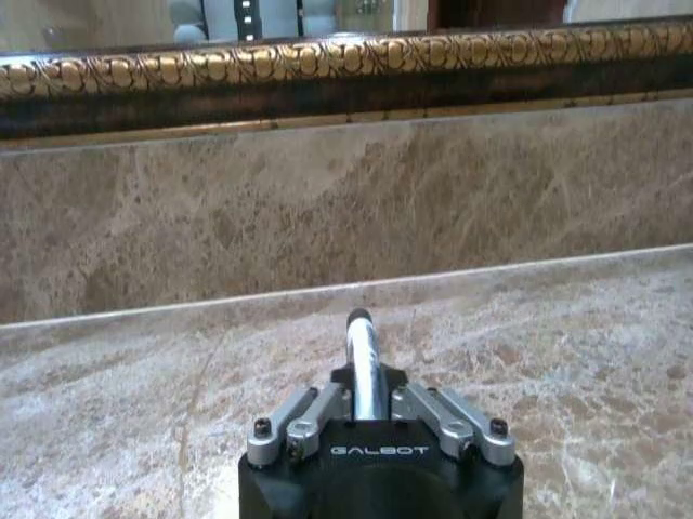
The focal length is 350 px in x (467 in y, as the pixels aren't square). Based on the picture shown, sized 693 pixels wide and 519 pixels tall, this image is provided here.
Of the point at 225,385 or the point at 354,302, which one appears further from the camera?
the point at 354,302

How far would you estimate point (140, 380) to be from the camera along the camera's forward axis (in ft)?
0.853

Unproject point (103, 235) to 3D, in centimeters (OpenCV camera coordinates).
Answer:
(-23.6, -2.3, 33.4)

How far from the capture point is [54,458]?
0.662 ft

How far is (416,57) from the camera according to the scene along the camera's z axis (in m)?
0.319

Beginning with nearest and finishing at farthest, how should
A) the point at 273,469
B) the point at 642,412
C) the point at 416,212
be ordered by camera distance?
1. the point at 273,469
2. the point at 642,412
3. the point at 416,212

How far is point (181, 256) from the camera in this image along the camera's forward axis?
347mm

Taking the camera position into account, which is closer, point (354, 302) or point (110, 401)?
point (110, 401)

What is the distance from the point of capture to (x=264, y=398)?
0.236 metres

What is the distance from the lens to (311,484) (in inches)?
4.37

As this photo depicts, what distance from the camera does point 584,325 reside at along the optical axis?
0.930ft

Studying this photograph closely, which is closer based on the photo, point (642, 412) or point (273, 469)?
point (273, 469)

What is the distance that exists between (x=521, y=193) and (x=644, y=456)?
0.769ft

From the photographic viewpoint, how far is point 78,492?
0.182 metres

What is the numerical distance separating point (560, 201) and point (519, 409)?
23.9 centimetres

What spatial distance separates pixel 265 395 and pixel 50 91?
26.9cm

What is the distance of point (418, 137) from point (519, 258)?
6.07 inches

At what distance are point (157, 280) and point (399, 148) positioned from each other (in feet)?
0.848

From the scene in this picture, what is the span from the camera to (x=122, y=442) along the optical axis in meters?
0.209

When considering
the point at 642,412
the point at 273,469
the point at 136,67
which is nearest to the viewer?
the point at 273,469

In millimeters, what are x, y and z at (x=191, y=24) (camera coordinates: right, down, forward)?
(-498, -570, 1095)

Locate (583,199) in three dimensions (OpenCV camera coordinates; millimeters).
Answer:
(252, -55, 382)

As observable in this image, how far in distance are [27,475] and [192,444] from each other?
8.7 centimetres
